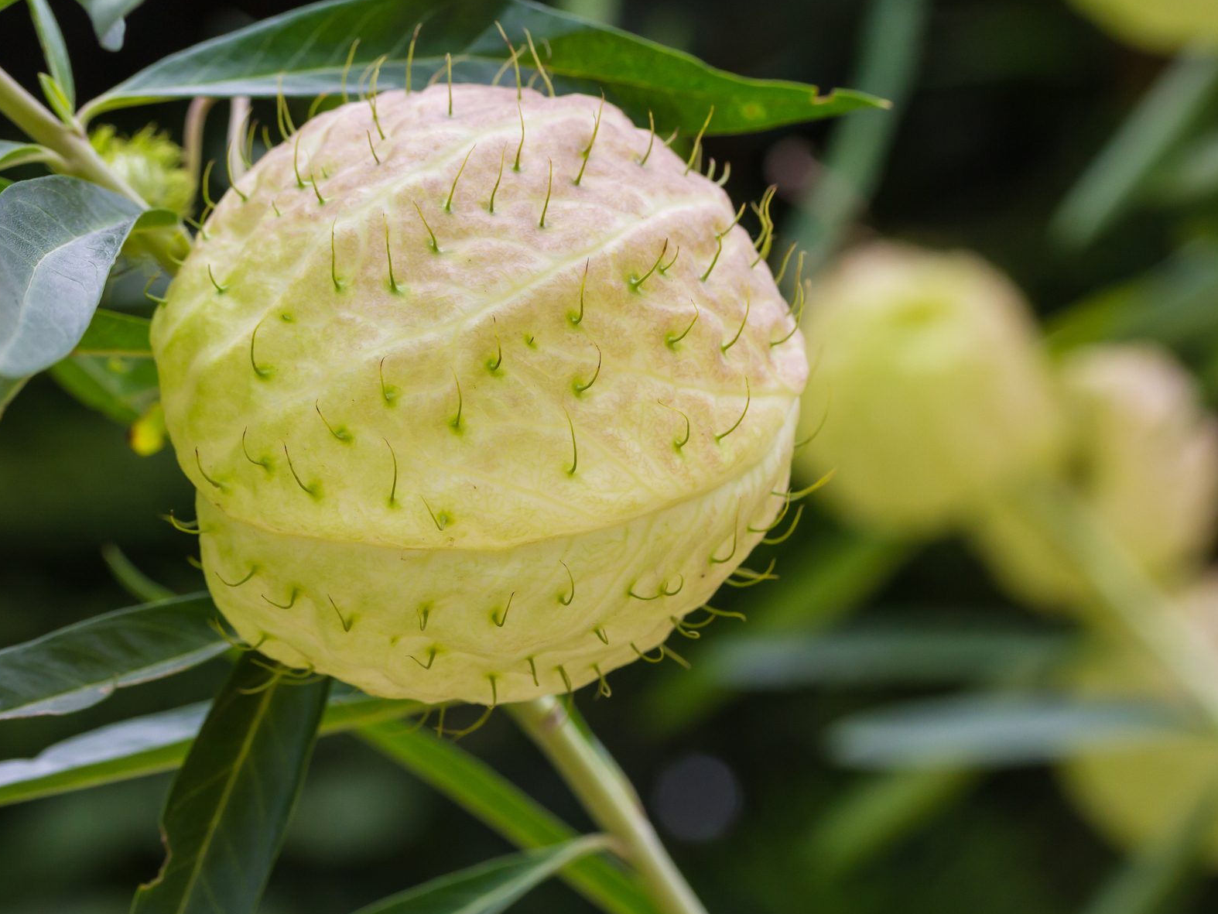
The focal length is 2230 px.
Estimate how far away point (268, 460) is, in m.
0.192
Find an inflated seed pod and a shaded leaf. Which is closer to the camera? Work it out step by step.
Inflated seed pod: pixel (473, 395), depth ≈ 19.1 cm
Shaded leaf: pixel (477, 57), depth ≈ 22.8 cm
Depths: 19.1 < 22.8
Closer to the camera: inflated seed pod
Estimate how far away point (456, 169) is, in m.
0.197
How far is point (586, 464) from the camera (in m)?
0.192
